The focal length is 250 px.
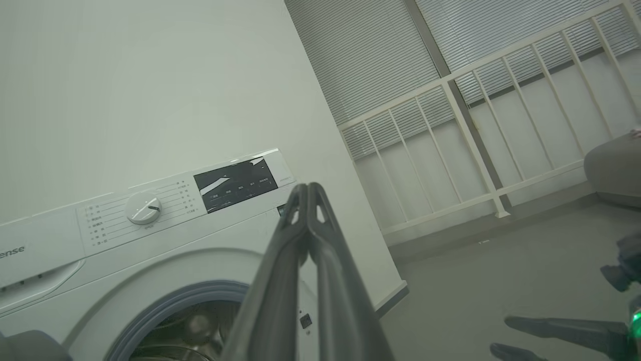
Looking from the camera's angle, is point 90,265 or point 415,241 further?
point 415,241

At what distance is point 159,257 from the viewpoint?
0.43 meters

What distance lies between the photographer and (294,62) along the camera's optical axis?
136.1 cm

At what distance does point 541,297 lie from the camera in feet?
3.06

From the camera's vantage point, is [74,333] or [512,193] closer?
[74,333]

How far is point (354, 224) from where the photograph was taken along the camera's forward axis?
1.33 metres

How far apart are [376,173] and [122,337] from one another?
191.8cm

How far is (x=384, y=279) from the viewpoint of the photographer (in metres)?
1.33

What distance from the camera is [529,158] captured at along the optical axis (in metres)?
1.79

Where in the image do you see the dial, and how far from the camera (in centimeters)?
(143,209), 42.9 centimeters

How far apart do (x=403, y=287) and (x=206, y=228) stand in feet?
4.14

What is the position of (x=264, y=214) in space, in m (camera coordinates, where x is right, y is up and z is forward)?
(-0.113, -0.088, 0.520)

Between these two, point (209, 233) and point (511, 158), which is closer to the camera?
point (209, 233)

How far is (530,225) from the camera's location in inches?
60.00

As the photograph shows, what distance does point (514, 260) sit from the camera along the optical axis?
1251 mm

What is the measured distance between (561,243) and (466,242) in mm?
542

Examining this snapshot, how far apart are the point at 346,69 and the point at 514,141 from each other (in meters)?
1.35

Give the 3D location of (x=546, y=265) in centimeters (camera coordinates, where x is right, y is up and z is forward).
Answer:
(107.7, -43.6, 110.2)
